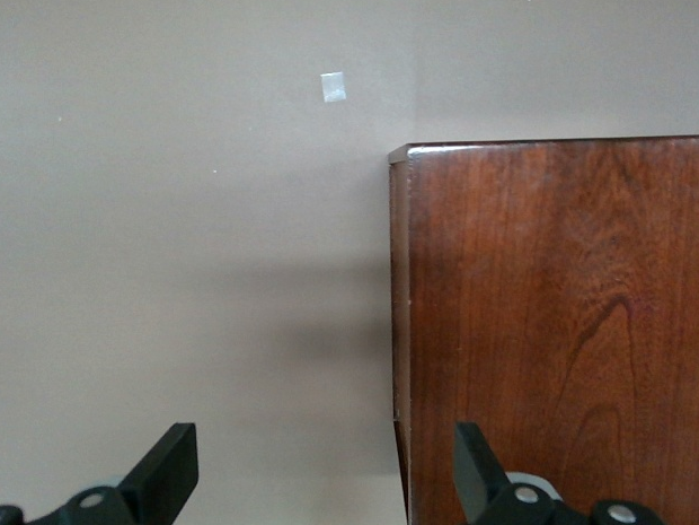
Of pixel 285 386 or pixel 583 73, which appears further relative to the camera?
pixel 285 386

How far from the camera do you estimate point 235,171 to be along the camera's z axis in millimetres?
504

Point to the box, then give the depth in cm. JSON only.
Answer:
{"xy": [552, 331], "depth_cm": 32.3}

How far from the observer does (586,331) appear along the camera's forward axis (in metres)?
0.32

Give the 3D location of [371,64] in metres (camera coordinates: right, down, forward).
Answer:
(0.024, -0.216, 0.479)

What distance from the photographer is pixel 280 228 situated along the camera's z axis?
20.39 inches

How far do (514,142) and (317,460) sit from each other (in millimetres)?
474

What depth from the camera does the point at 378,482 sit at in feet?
1.93

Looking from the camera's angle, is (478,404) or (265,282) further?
(265,282)

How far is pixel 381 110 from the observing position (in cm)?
48.9

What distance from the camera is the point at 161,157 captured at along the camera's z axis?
0.50 meters

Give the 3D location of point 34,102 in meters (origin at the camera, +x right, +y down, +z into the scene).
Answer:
(-0.354, -0.180, 0.491)

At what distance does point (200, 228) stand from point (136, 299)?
0.402ft

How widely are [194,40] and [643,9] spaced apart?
48.4 cm

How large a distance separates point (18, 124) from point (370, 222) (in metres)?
0.41

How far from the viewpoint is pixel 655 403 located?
335 millimetres

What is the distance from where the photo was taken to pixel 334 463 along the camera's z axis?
1.910 feet

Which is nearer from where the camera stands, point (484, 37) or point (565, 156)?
point (565, 156)
